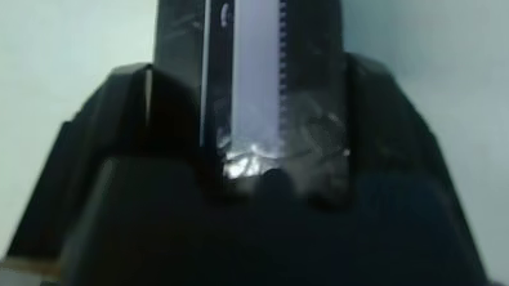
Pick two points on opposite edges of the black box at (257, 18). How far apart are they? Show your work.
Real size ≈ 4.9 cm
Opposite edges: (158, 24), (339, 14)
Size in the image = √((339 - 158)² + (24 - 14)²) = 181 px
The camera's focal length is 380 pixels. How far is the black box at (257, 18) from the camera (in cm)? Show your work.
Depth = focal length × real size / size in the image = 380 × 4.9 / 181 = 10.3 cm
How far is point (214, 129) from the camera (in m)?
0.09
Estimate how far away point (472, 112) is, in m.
0.18
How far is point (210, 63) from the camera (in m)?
0.10
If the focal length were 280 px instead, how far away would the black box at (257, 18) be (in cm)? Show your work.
Depth = focal length × real size / size in the image = 280 × 4.9 / 181 = 7.6 cm
